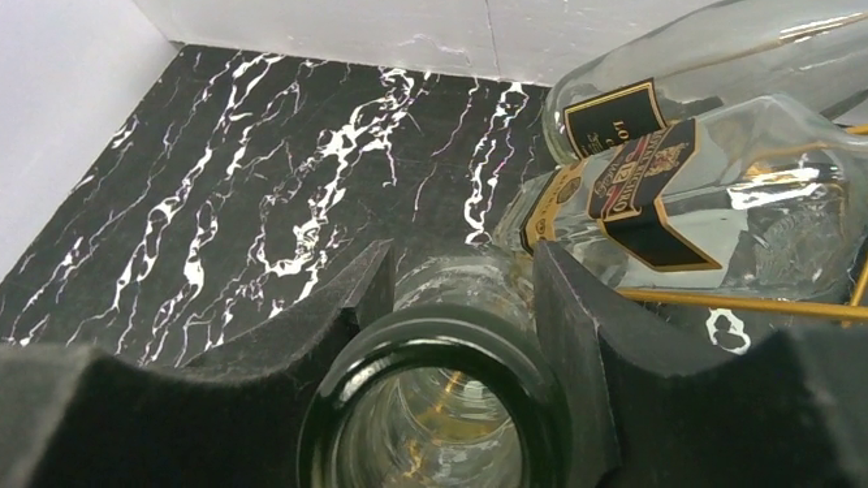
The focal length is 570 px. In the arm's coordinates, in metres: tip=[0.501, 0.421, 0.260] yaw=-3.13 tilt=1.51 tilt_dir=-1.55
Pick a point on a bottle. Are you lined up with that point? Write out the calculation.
Bottle: pixel (726, 207)
Where the gripper would land if it went straight down: (538, 438)
Offset right in the picture ≈ 0.091 m
Offset up in the picture ≈ 0.038 m
Picture right, in the arm's axes = (cos(yaw), sin(yaw)) = (cos(-3.13), sin(-3.13)) = (-1.000, -0.012)
Picture up, in the arm's axes = (-sin(yaw), cos(yaw)) = (0.012, -1.000)
Move = offset right × picture right + offset up × picture up = 0.091 × (-1.000, -0.012) + 0.038 × (0.012, -1.000) = (-0.091, -0.039) m
New position = tip + move = (0.501, 0.421) + (-0.091, -0.039) = (0.410, 0.382) m
Distance to move = √((-0.091)² + (-0.039)²) = 0.099 m
Lined up (within 0.02 m)? 0.099 ≥ 0.02, so no
